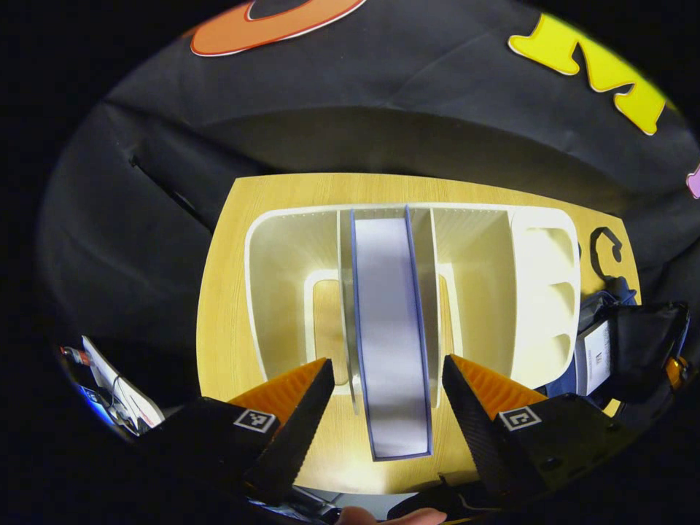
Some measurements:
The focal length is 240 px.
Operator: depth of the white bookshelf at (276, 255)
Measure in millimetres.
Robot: ~213 millimetres
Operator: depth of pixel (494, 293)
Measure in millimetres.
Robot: ~192 millimetres
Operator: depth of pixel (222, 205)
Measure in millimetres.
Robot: ~519 millimetres
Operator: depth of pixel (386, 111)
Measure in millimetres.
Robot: ~240 millimetres
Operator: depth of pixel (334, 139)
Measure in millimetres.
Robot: ~303 millimetres
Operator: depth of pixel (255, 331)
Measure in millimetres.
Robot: ~159 millimetres
